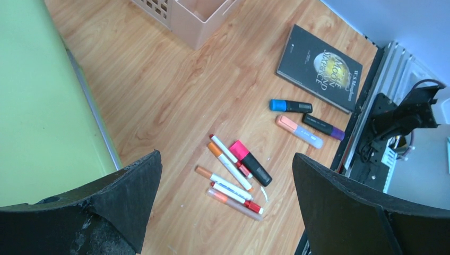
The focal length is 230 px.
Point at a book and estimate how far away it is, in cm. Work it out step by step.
Location: (314, 66)
Edges: (284, 48), (357, 90)
Apparent size = √((357 - 284)² + (90 - 48)²) = 84 px
Physical size ≈ 21.6 cm
Distance from the camera = focal length × physical size / apparent size = 230 × 21.6 / 84 = 59.1 cm
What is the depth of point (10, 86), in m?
0.210
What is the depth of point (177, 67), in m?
0.466
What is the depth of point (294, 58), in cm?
54.1
